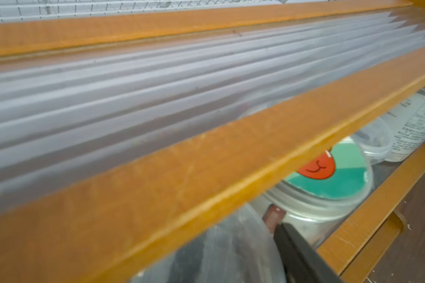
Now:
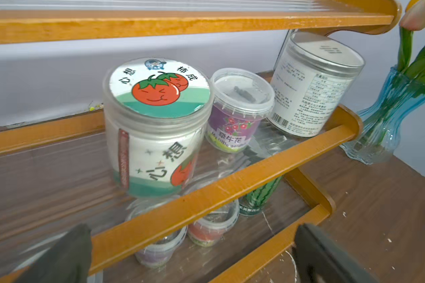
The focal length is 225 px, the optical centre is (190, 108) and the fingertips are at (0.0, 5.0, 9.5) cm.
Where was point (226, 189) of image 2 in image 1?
[348, 240]
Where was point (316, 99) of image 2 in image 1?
[420, 126]
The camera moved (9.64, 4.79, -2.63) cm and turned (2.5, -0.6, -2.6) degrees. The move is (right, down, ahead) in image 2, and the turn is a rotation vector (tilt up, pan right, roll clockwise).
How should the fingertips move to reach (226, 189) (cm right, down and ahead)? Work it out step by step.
In image 1: (348, 240)
Lens distortion: small
With the camera's turn undone = (348, 240) rotated by (-2.5, 0.6, 2.6) degrees = (349, 262)
Parallax in x = 349 − 226 = 123 px
Pixels from centre = 349 − 190 = 159 px
Depth = (focal length × move right − pixels from centre × move ahead) ÷ parallax = (225 × 9.64 − 159 × (-2.63)) ÷ 123 = (2169 − (-418.17)) ÷ 123 = 2587.17 ÷ 123 = 21.0 cm
Right of the camera ≈ 3.4 cm
Down from the camera ≈ 7.1 cm
Offset = (right, down, depth) − fingertips = (3.4, 7.1, 21.0) − (0.0, 5.0, 9.5) = (3.4, 2.1, 11.5) cm
If I closed now, would that point be between the fingertips? no
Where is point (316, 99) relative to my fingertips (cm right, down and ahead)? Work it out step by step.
In image 1: (420, 126)
Lens distortion: small
With the camera's turn undone = (420, 126) rotated by (-2.5, 0.6, 2.6) degrees = (425, 147)
Parallax in x = 425 − 316 = 109 px
Pixels from centre = 425 − 190 = 235 px
Depth = (focal length × move right − pixels from centre × move ahead) ÷ parallax = (225 × 9.64 − 235 × (-2.63)) ÷ 109 = (2169 − (-618.05)) ÷ 109 = 2787.05 ÷ 109 = 25.6 cm
Right of the camera = (x − centre x) × depth ÷ focal length = (316 − 190) × 25.6 ÷ 225 = 14.3 cm
Down from the camera = (y − centre y) × depth ÷ focal length = (99 − 108) × 25.6 ÷ 225 = -1.0 cm
Offset = (right, down, depth) − fingertips = (14.3, -1.0, 25.6) − (0.0, 5.0, 9.5) = (14.3, -6.0, 16.1) cm
If I closed now, would that point be between the fingertips? no
